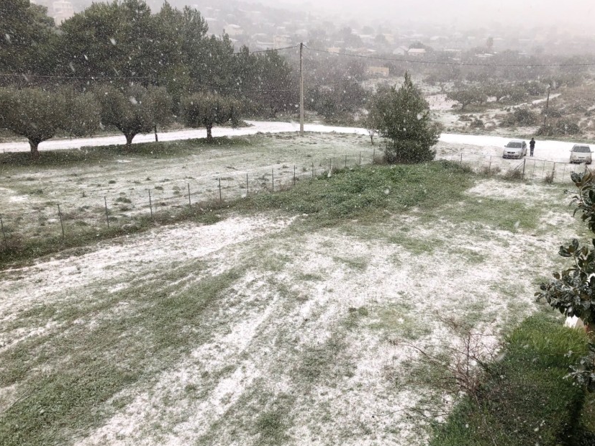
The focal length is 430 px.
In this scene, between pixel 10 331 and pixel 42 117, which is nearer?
pixel 10 331

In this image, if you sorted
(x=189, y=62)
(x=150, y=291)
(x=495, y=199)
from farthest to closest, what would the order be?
(x=189, y=62), (x=495, y=199), (x=150, y=291)

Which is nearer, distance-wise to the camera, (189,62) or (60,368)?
(60,368)

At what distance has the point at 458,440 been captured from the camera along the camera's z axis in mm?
6601

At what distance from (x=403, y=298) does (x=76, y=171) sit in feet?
71.8

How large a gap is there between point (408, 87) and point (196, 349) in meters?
24.0

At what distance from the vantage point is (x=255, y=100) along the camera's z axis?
6056 centimetres

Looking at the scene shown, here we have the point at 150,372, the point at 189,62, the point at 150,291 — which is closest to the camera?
the point at 150,372

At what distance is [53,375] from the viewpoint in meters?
8.44

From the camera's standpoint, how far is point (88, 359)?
897cm

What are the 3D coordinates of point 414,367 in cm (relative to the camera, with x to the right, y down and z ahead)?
(243, 298, 869)

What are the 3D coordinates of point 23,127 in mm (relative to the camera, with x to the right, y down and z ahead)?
(-16486, -5730, 26922)

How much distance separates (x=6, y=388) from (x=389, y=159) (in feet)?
81.6

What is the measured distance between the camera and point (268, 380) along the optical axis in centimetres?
840

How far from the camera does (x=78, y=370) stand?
862 cm

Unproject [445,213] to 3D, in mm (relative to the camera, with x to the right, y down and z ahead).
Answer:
(6458, -421, 18413)

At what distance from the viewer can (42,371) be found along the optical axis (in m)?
8.58

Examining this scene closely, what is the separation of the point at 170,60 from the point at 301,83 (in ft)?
57.0

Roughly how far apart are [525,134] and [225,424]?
47621mm

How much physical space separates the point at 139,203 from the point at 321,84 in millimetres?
65019

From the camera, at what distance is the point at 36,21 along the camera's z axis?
4371cm

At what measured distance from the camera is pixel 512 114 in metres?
52.4

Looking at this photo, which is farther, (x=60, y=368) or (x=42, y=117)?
(x=42, y=117)
